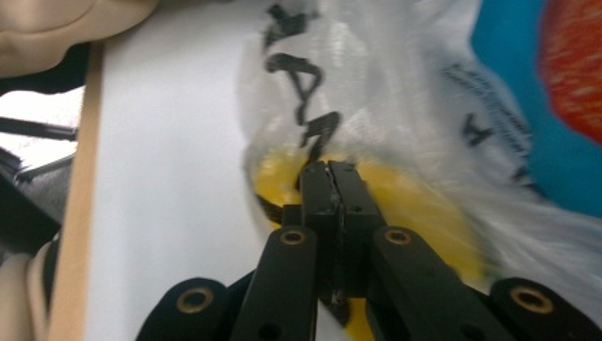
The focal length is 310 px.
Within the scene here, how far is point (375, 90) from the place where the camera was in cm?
11.6

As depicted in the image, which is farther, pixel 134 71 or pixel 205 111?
pixel 134 71

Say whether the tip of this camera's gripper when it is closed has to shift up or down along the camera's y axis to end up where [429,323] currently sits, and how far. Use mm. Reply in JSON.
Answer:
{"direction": "down", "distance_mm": 17}

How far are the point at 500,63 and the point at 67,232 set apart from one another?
0.20 meters

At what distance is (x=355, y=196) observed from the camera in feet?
0.27

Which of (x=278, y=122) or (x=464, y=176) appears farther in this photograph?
(x=278, y=122)

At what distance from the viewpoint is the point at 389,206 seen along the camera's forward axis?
0.297 feet

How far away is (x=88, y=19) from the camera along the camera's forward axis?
0.18 m

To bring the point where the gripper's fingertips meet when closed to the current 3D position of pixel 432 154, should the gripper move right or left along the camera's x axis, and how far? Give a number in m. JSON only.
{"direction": "right", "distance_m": 0.032}

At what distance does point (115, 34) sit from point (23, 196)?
0.722ft

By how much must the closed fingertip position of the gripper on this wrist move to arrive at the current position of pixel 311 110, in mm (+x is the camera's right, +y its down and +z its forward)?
(-5, -29, 1)

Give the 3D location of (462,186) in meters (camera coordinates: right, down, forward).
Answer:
(0.048, 0.005, 0.091)

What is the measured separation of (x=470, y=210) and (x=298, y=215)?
4.8 centimetres

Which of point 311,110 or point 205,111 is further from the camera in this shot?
point 205,111

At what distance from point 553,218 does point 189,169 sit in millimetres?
135

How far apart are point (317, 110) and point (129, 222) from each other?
0.09 metres

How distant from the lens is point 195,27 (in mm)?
188

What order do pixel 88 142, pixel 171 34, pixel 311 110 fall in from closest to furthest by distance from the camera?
pixel 311 110 → pixel 88 142 → pixel 171 34

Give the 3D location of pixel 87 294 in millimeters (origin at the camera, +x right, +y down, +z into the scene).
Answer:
(-82, 48, 117)

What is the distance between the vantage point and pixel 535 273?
7.9 cm

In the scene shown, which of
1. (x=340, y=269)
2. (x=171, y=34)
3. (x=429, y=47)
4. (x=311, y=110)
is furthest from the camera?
(x=171, y=34)

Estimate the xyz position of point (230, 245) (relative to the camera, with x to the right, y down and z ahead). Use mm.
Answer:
(-26, 28, 114)

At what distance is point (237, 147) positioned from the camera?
0.14 metres

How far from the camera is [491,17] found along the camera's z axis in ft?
0.38

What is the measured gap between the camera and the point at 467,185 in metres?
0.09

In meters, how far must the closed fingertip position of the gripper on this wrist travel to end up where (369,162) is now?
0.02

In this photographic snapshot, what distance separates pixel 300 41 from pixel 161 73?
8.8 centimetres
